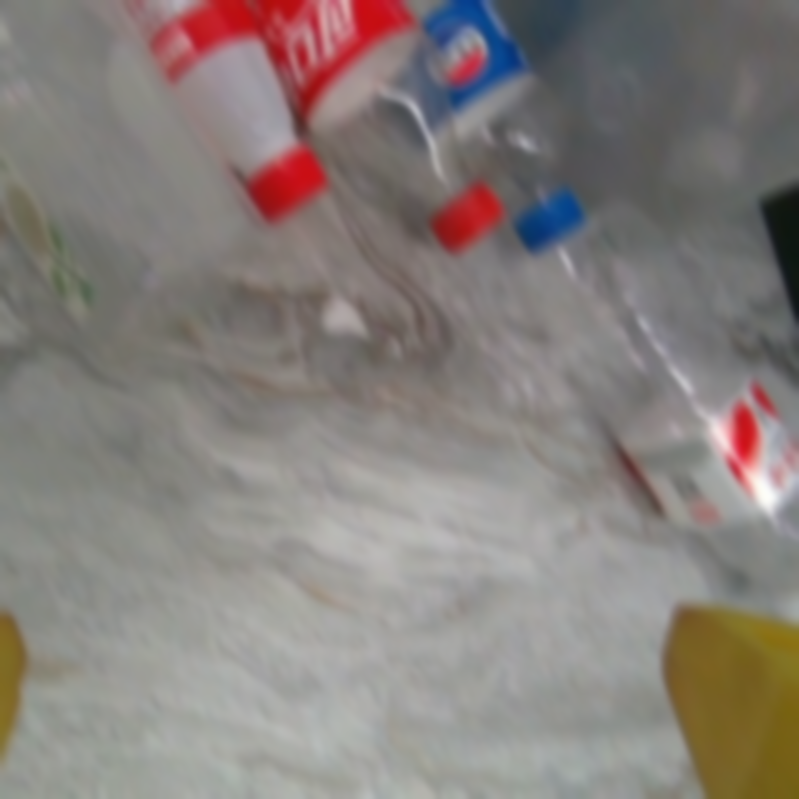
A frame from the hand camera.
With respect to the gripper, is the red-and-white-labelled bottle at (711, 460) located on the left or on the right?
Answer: right
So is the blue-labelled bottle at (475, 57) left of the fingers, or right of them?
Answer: right
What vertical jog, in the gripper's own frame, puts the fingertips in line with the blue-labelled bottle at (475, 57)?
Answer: 8 cm up
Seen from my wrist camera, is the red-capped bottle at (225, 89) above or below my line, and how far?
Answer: 7 cm up
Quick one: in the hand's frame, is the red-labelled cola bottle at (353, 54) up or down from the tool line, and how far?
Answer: 8 cm up
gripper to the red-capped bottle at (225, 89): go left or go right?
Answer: left
